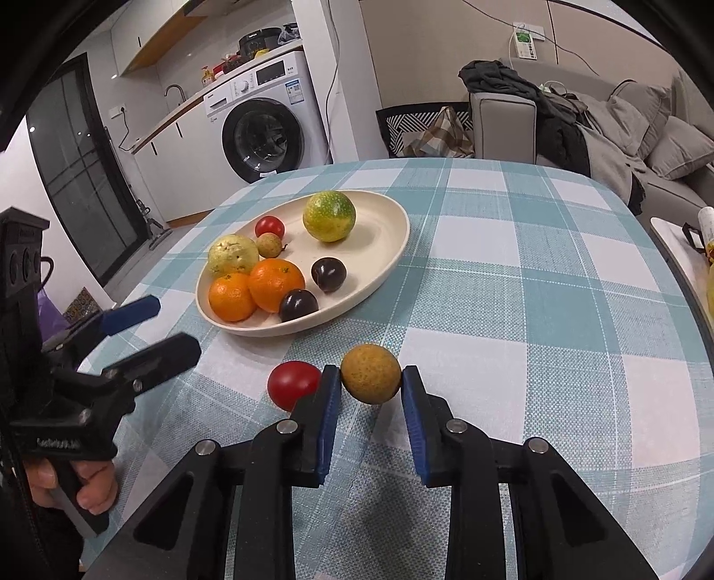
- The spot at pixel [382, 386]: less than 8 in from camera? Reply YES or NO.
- YES
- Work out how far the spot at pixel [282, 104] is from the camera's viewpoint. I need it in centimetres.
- 89.4 cm, roughly.
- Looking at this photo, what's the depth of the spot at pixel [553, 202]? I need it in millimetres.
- Close to 249 mm.
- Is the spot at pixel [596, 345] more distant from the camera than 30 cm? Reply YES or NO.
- NO
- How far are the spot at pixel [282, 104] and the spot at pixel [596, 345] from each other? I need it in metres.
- Straight line: 1.296 m.
